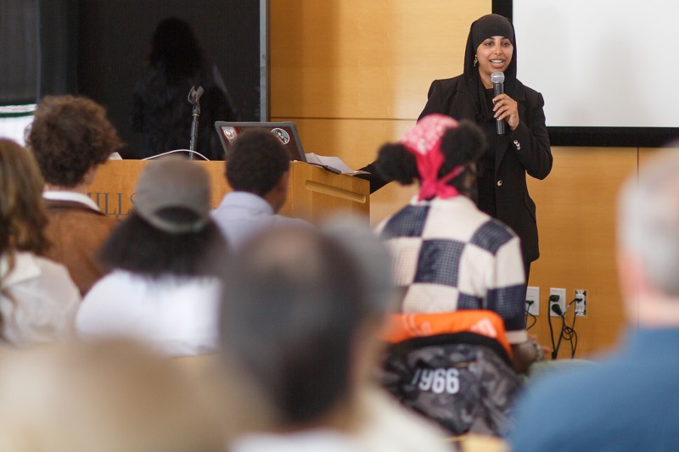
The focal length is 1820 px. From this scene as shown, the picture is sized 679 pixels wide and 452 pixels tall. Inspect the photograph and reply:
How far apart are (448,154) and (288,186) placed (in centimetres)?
145

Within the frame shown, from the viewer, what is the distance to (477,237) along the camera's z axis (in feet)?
13.4

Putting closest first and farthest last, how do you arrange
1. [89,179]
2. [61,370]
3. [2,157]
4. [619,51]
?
[61,370] < [2,157] < [89,179] < [619,51]

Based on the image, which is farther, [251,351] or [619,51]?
[619,51]

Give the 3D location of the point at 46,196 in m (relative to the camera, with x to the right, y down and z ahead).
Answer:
(-0.82, -0.08, 5.08)

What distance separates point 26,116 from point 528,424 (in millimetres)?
7339

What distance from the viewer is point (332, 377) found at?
1685 mm

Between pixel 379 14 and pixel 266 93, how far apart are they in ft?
2.69

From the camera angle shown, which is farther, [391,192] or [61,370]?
[391,192]

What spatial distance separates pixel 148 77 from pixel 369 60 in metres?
1.22

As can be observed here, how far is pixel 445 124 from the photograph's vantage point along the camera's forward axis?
4.61 m

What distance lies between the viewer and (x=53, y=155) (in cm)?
516

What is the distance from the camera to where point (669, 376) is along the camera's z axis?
218cm

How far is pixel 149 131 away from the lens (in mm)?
9162

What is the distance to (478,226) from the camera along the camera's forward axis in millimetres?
4131

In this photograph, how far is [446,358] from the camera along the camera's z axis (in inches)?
150

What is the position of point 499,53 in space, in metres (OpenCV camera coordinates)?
(0.63, -0.68, 7.20)

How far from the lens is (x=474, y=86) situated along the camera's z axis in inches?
289

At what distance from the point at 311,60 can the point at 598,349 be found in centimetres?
223

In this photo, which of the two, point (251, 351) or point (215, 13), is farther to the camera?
point (215, 13)

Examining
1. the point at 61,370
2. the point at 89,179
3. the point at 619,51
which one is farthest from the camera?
the point at 619,51

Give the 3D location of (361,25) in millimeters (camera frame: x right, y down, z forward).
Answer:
(121, -1081, 9760)

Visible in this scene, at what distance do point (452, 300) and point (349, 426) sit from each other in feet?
7.89
